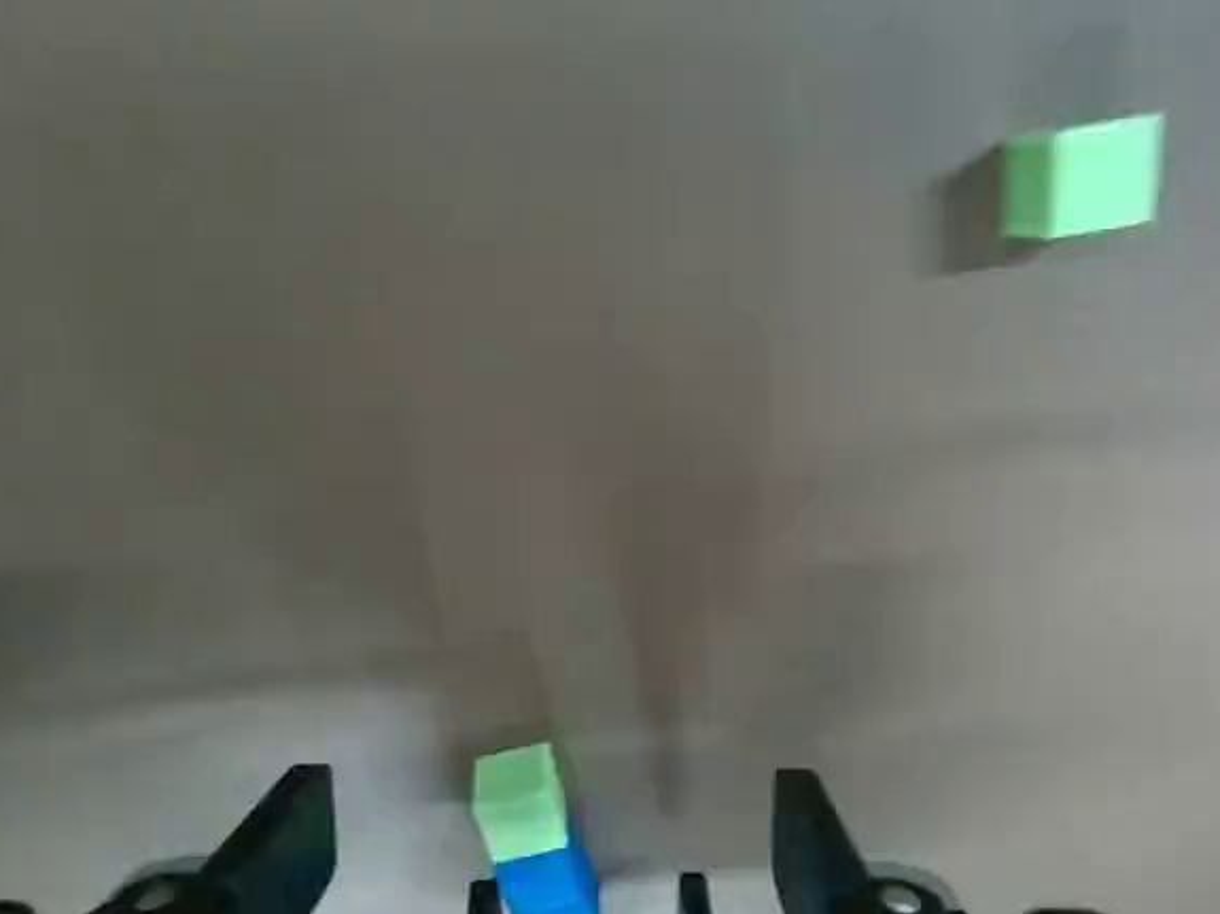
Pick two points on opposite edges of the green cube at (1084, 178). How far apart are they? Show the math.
Physical size ≈ 2.1 cm
Opposite edges: (1077, 126), (1092, 231)
Apparent size = √((1092 - 1077)² + (231 - 126)²) = 106 px
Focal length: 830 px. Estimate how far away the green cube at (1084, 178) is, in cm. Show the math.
Depth = focal length × physical size / apparent size = 830 × 2.1 / 106 = 16.4 cm
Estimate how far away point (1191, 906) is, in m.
0.253
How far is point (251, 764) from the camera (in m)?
0.214
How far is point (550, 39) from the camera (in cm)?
16.1
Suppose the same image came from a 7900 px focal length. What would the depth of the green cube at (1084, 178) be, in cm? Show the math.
Depth = focal length × physical size / apparent size = 7900 × 2.1 / 106 = 156.5 cm
